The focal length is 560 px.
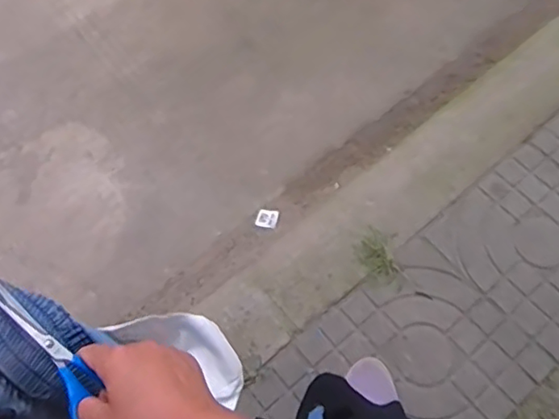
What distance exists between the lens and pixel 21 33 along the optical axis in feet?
4.280

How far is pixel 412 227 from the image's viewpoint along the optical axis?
100.9cm

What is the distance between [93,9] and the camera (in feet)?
4.405

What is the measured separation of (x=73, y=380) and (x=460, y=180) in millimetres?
789

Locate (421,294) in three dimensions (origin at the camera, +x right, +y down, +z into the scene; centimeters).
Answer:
(23.8, 14.2, 94.8)

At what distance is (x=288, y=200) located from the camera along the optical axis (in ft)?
3.619

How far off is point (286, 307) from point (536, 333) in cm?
40.6

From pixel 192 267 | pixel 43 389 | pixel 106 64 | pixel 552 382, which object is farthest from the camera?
pixel 106 64

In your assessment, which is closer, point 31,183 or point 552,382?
point 552,382

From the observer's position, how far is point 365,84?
1209 mm

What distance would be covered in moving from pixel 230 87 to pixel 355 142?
306mm

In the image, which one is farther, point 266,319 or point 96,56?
point 96,56

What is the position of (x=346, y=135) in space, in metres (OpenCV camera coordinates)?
(0.137, -0.151, 1.148)

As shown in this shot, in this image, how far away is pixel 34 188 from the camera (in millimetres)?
1132

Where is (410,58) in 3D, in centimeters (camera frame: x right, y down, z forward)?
(28.6, -33.2, 123.1)

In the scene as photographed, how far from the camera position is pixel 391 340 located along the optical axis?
914 millimetres

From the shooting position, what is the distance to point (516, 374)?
0.894 metres

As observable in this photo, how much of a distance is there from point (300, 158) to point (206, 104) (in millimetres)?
244

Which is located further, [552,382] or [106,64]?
[106,64]

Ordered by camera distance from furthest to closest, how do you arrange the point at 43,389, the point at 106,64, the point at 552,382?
the point at 106,64 > the point at 552,382 > the point at 43,389

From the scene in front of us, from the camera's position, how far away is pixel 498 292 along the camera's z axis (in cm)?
94.2

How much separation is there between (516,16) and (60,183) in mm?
1070

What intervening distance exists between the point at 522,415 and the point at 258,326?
0.424 m
